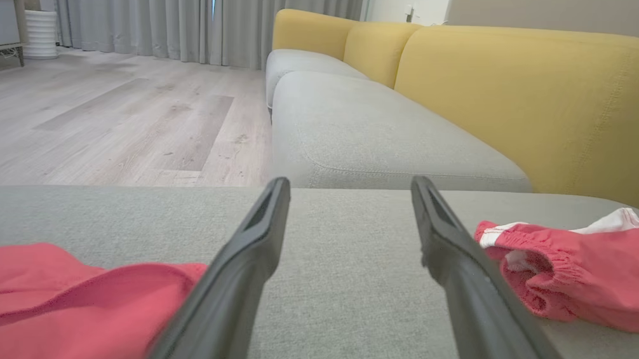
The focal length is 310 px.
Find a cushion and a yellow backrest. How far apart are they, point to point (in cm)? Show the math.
Cushion: pixel (357, 137), depth ≈ 67.7 cm
Yellow backrest: pixel (575, 99), depth ≈ 68.7 cm
Gap in the image plane ≈ 49.8 cm
Depth gap = 68.7 - 67.7 = 1.0 cm
Total distance = sqrt(gap in the image plane^2 + depth gap^2) = sqrt(49.8^2 + 1.0^2) = 49.8 cm
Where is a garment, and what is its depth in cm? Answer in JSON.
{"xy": [617, 274], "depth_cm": 24.4}
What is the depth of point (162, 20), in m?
2.97
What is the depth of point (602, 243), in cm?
25.6
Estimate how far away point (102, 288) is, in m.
0.13
